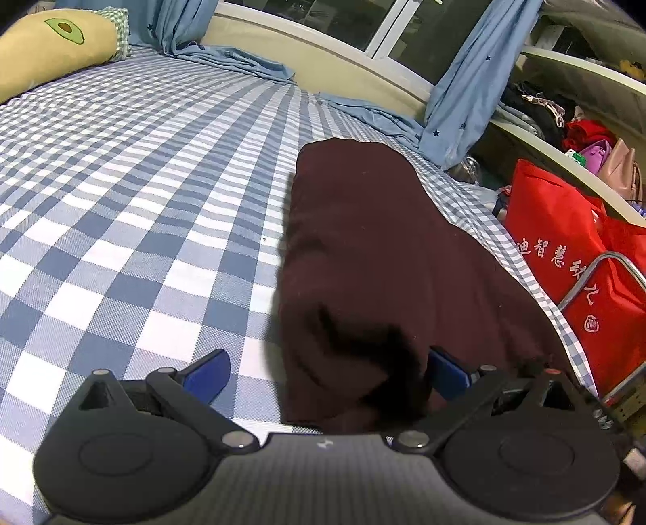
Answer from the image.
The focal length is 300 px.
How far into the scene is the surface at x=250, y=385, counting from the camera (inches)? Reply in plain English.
From the viewpoint of this photo, the surface at x=250, y=385 is 6.2 inches away.
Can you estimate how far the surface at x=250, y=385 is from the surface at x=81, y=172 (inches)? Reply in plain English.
A straight line from the surface at x=81, y=172 to the surface at x=250, y=385 would be 10.3 inches long.
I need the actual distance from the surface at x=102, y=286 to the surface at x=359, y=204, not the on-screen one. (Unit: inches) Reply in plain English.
The 3D distance between the surface at x=102, y=286 and the surface at x=359, y=204 comes to 7.4 inches.
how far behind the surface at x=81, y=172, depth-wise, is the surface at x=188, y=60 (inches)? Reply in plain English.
In this image, the surface at x=188, y=60 is behind the surface at x=81, y=172 by roughly 25.6 inches.
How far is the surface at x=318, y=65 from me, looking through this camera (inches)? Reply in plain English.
The surface at x=318, y=65 is at a depth of 45.4 inches.
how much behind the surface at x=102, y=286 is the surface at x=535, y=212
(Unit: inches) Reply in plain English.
The camera's distance to the surface at x=535, y=212 is greater than its distance to the surface at x=102, y=286 by 18.6 inches.
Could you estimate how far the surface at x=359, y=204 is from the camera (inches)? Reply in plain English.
As far as I can tell, the surface at x=359, y=204 is 8.6 inches from the camera.
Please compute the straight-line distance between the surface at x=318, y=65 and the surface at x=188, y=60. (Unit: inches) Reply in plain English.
A straight line from the surface at x=318, y=65 to the surface at x=188, y=60 would be 23.9 inches long.
